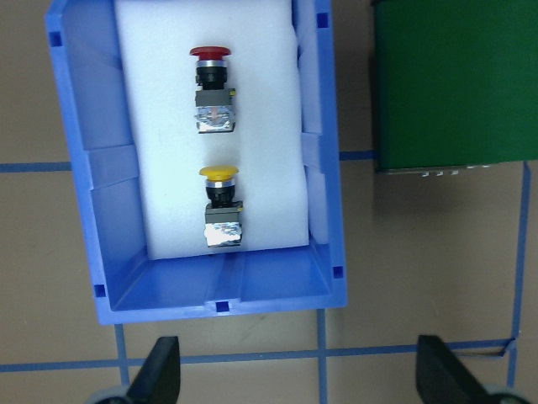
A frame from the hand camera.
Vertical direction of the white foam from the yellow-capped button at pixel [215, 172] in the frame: up
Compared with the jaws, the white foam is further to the left in the image.
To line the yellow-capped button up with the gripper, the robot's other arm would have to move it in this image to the right.
